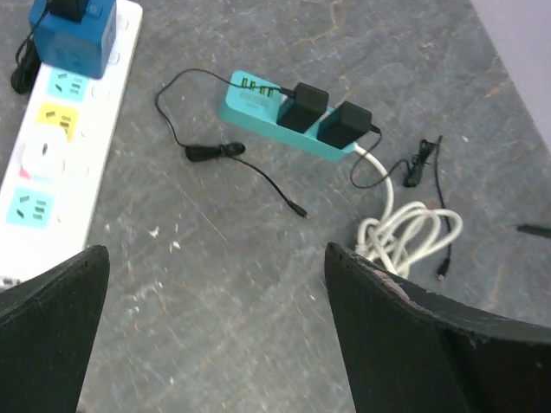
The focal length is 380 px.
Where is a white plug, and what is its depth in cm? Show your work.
Position in the image: (42, 159)
Edges: (38, 176), (50, 125)
Span in pixels = √((50 − 38)² + (176 − 125)²) = 52 px
True span ≈ 4.2 cm
Depth = focal length × true span ÷ span in pixels = 380 × 4.2 ÷ 52 = 30.7 cm
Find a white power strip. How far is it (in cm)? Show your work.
Position in the image: (49, 190)
Edges: (20, 130), (106, 157)
Span in pixels = √((106 − 20)² + (157 − 130)²) = 90 px
True span ≈ 7.9 cm
Depth = focal length × true span ÷ span in pixels = 380 × 7.9 ÷ 90 = 33.4 cm
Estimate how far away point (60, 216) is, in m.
0.33
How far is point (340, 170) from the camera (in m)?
0.45
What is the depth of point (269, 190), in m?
0.42
